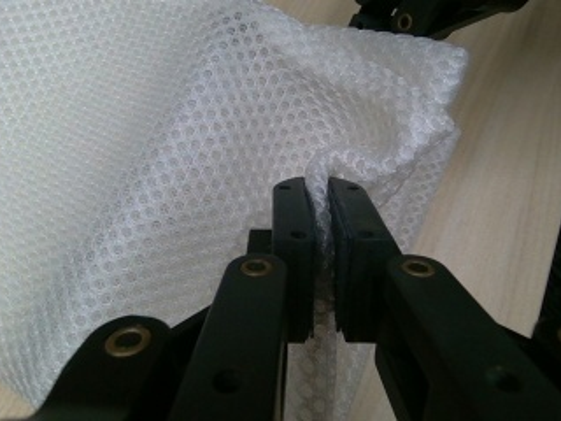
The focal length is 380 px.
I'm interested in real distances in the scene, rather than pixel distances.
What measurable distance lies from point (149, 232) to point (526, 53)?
18.9 centimetres

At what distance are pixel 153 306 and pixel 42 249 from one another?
5.9cm

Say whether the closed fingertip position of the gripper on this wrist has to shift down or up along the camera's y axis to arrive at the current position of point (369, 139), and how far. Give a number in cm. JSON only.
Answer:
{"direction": "up", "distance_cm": 2.6}

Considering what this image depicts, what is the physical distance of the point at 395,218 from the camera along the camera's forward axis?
0.109 metres

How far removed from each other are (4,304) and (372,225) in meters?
0.128

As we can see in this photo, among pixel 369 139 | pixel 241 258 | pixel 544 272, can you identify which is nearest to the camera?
pixel 241 258

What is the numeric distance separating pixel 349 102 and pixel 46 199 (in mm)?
116

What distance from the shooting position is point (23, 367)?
108 mm

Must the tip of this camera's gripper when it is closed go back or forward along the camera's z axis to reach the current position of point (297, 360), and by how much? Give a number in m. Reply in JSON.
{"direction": "back", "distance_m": 0.019}

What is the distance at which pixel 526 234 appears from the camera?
149 mm

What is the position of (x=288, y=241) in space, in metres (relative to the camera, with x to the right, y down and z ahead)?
(0.002, 0.006, 0.079)

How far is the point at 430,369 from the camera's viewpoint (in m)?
0.055

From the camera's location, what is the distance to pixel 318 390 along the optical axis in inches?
3.66

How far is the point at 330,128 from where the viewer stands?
0.109m

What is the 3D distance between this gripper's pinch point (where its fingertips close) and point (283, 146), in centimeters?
2.8

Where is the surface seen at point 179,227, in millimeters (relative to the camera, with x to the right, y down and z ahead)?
(-28, 5, 105)

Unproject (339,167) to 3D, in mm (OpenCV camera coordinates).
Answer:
(16, -11, 101)

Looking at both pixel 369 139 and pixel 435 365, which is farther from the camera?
pixel 369 139

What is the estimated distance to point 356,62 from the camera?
105mm

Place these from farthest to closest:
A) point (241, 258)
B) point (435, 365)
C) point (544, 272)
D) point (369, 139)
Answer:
point (544, 272) > point (369, 139) > point (241, 258) > point (435, 365)

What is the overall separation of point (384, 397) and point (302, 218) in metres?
0.080

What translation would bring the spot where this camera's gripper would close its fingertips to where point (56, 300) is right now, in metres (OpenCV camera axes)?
(-0.080, 0.021, 0.002)

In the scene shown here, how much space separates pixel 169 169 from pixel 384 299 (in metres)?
0.067

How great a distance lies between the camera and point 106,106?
156 millimetres

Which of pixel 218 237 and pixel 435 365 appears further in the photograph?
pixel 218 237

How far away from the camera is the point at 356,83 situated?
10.4 cm

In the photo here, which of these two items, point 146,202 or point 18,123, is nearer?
point 146,202
